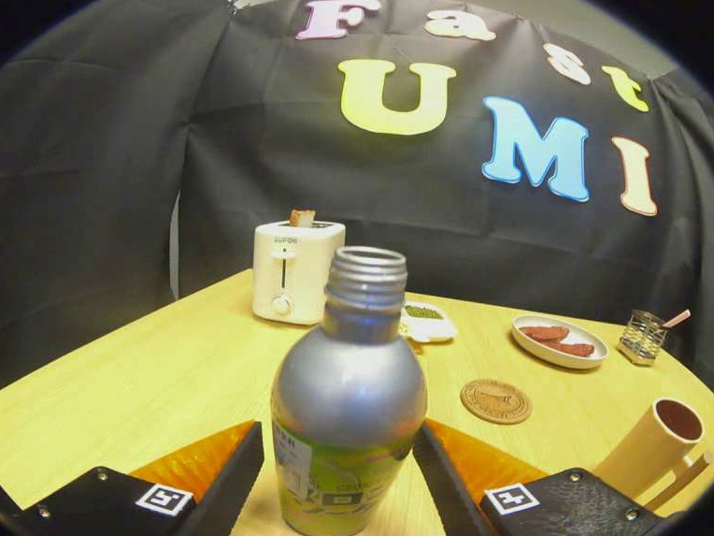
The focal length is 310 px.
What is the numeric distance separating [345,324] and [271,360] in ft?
0.908

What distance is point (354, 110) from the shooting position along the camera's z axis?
0.718 m

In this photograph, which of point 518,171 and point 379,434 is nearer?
point 379,434

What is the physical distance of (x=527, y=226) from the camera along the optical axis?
72.6 cm

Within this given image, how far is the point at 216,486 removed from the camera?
0.068 m

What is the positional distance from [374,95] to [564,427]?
2.917ft

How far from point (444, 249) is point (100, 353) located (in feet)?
2.428

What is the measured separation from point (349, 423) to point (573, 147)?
100.3 centimetres

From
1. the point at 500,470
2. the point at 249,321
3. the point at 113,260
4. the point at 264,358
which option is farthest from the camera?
the point at 113,260

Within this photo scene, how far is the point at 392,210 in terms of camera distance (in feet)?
2.444

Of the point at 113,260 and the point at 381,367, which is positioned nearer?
the point at 381,367

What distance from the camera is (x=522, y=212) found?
0.723 metres

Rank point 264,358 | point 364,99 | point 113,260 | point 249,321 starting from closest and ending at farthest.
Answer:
point 264,358 → point 249,321 → point 113,260 → point 364,99

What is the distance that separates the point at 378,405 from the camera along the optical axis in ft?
0.286

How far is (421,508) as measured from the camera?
5.63 inches

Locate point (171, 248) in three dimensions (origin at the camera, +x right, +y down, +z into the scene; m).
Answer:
(-0.561, -0.087, 0.814)

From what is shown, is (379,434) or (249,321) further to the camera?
(249,321)

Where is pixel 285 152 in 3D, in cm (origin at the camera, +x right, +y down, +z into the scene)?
(-18.0, -35.0, 73.7)

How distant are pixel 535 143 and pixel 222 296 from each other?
2.966ft

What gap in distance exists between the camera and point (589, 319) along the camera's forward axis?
735mm

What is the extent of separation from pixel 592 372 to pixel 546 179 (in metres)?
0.603

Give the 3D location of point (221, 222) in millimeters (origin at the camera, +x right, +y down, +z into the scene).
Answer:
(-365, -154, 778)

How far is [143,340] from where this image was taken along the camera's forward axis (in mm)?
325
